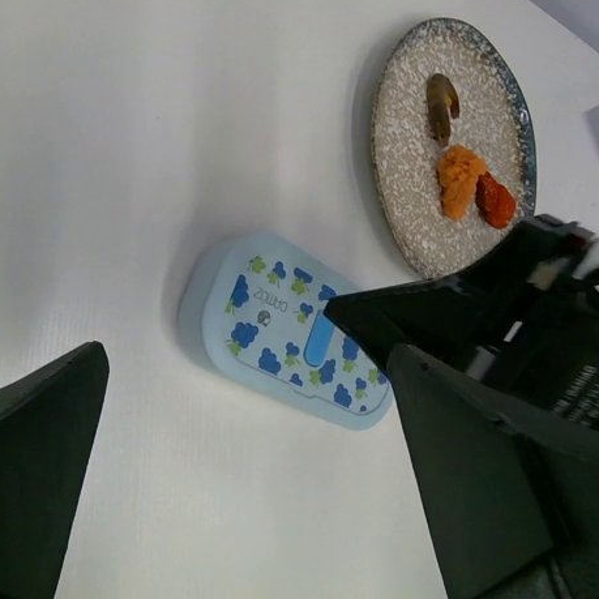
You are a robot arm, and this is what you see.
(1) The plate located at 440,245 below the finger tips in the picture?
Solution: No.
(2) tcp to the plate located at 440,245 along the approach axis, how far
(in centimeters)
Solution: 27.9 cm.
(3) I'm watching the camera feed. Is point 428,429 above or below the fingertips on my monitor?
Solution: Below.
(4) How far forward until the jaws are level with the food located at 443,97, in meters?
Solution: 0.379 m.
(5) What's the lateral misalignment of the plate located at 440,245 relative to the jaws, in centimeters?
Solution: 18.1 cm to the right.
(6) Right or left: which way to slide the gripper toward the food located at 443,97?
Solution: Right.
